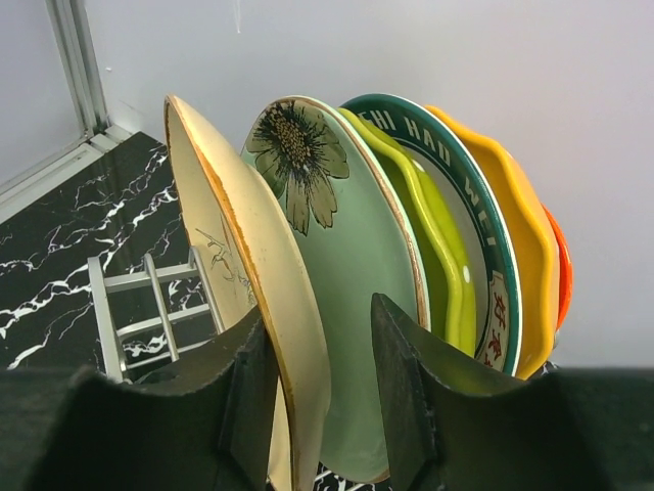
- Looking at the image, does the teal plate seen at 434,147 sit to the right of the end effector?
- Yes
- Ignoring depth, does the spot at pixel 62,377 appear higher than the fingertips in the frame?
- No.
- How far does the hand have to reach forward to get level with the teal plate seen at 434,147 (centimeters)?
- 7.2 cm in the pointing direction.
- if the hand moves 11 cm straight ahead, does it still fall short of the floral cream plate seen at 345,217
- No
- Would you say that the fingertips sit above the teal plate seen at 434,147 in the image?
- No.
